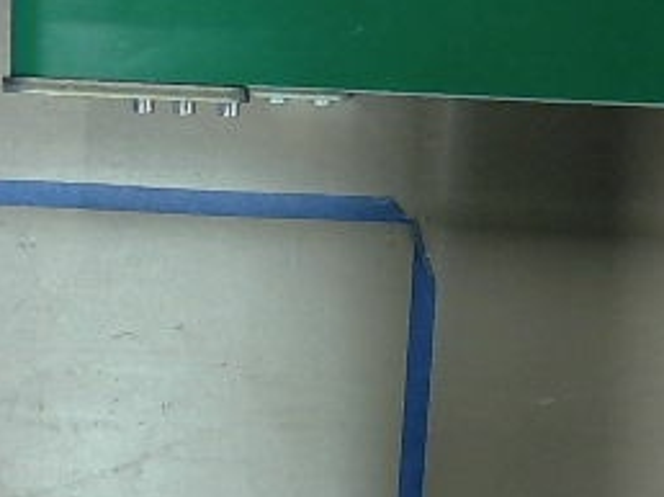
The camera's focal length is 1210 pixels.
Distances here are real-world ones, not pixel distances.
Question: Can you estimate how far the spot at pixel 3,220 is from the spot at pixel 263,421? A rough figure will do.
Answer: Straight line: 13 cm.

Question: Length of the straight line joining the spot at pixel 310,348 and the spot at pixel 521,124? A rough figure will do.
Answer: I get 12 cm.

Question: Kindly provide the distance between the spot at pixel 217,369 and the spot at pixel 256,34. A rough figure will do.
Answer: Straight line: 15 cm.

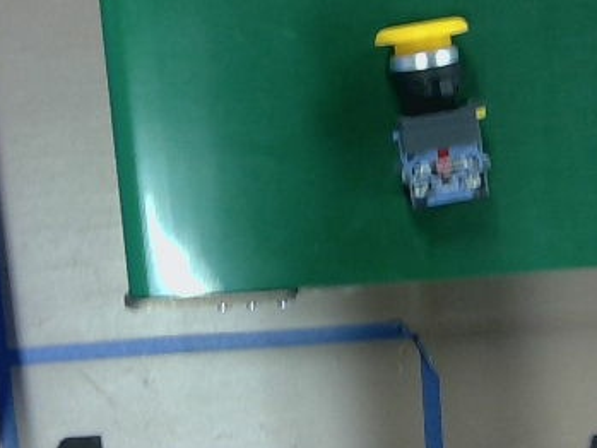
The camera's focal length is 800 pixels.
Question: Can you estimate how far the spot at pixel 319,272 is from the spot at pixel 235,219? A rough figure will do.
Answer: Straight line: 4 cm.

Question: Length of the straight line joining the spot at pixel 437,315 and the spot at pixel 425,272? A rough figure will do.
Answer: I get 8 cm.

Question: Kindly provide the distance between the spot at pixel 426,125 and the spot at pixel 64,64. A rough figure will do.
Answer: Straight line: 18 cm.

